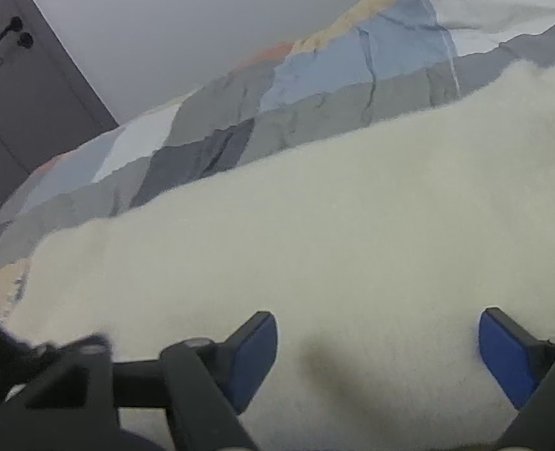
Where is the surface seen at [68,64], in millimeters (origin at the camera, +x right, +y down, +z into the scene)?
(-660, -472, 1325)

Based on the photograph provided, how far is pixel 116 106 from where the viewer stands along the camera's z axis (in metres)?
1.403

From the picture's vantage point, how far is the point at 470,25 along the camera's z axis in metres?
0.447

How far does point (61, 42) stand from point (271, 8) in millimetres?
664

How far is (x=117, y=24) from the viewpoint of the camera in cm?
121.3

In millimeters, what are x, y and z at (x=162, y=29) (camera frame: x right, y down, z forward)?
(-327, -514, 1201)

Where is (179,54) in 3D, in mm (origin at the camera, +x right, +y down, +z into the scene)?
(-281, -457, 1245)

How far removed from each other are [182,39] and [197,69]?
95 mm

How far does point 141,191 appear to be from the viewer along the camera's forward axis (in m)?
0.598

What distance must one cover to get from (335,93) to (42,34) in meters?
1.182

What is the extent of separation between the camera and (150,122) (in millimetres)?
791

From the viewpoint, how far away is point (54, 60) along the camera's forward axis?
1.324m

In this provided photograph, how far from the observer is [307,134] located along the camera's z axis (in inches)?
18.21

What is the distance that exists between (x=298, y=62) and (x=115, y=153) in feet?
1.176

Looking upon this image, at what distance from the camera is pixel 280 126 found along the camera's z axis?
0.510 metres

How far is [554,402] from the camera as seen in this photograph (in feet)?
0.214
